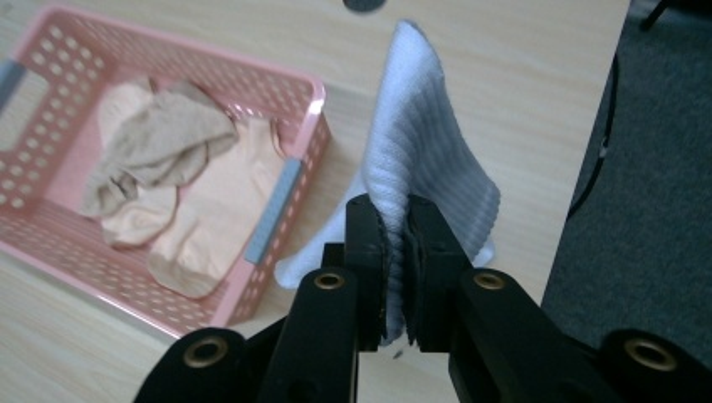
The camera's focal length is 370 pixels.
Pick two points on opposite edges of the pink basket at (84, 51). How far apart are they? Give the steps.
Real size: about 20.9 cm
Edges: (85, 290), (191, 42)
Size in the image = sqrt((191 - 85)^2 + (290 - 42)^2) = 270 px
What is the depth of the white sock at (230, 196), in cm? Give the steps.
Real size: about 17.2 cm
Edges: (171, 288), (273, 130)
Size in the image = sqrt((273 - 171)^2 + (288 - 130)^2) = 188 px
Distance from the camera = focal length * real size / size in the image = 370 * 17.2 / 188 = 33.9 cm
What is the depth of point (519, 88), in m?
0.339
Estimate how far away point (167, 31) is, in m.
0.415
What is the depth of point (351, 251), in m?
0.077
